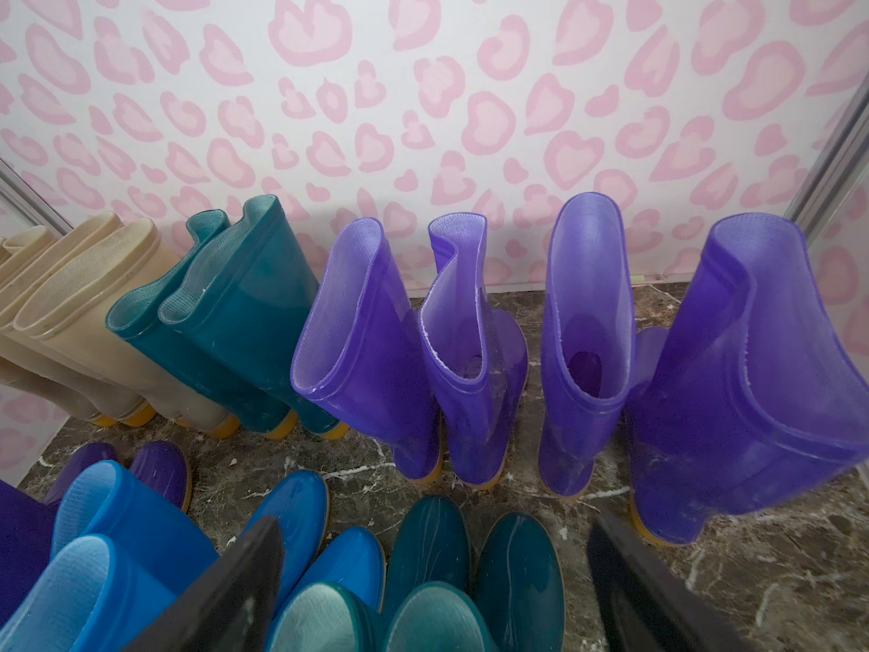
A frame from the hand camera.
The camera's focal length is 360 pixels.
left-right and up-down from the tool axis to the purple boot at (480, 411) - Right by 32 millimeters, then down by 72 millimeters
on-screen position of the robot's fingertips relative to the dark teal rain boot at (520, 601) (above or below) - Above
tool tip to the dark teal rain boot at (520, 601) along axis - 127 millimeters
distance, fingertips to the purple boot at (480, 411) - 159 millimeters
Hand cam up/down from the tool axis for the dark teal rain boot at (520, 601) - Down
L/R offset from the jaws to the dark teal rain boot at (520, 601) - Right by 78 millimeters
